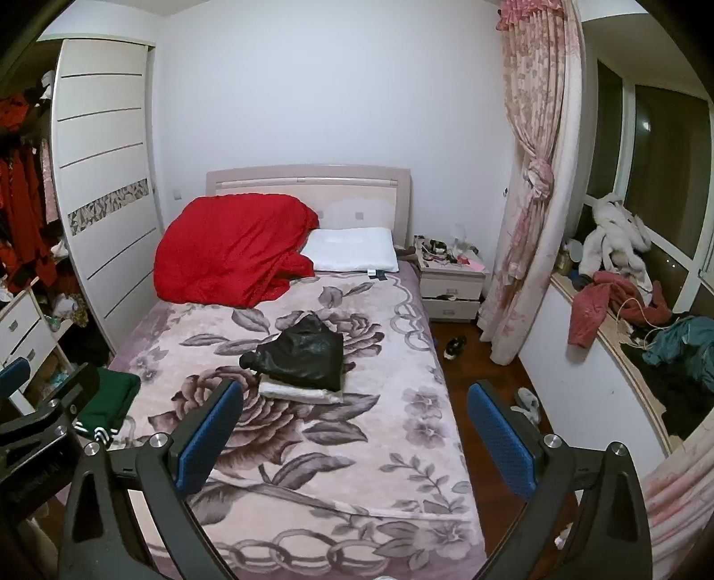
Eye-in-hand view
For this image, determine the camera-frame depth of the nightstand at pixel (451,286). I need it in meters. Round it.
1.68 meters
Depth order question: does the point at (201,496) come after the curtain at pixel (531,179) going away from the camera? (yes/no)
no
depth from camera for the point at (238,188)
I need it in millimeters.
1626 millimeters
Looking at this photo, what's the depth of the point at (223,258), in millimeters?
1263 millimeters
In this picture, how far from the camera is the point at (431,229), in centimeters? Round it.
184 centimeters
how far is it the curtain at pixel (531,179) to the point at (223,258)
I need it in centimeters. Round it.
155 centimeters
